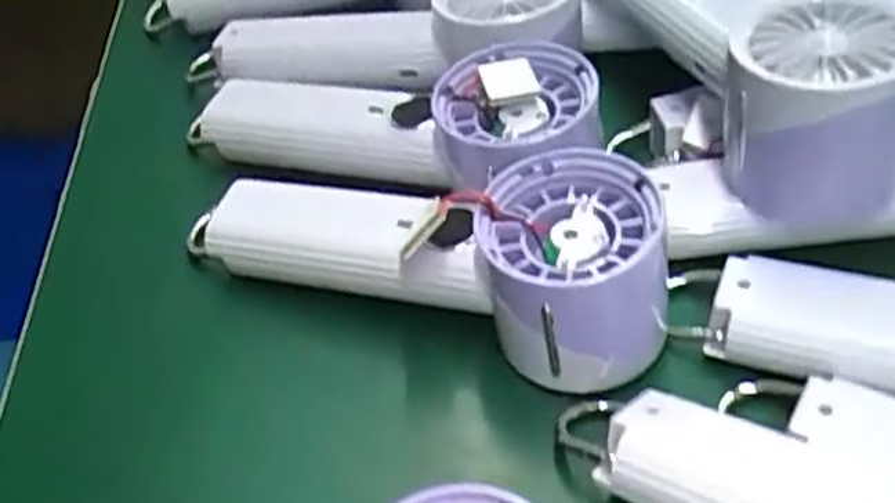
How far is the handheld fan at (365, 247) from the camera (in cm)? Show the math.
Endpoints: (187, 247), (663, 247)
Physical size ~ 17.6 cm
Size in pixels = 663 - 187 = 476 px
Focal length ~ 870 px
Depth = focal length * physical size / size in pixels = 870 * 17.6 / 476 = 32.2 cm
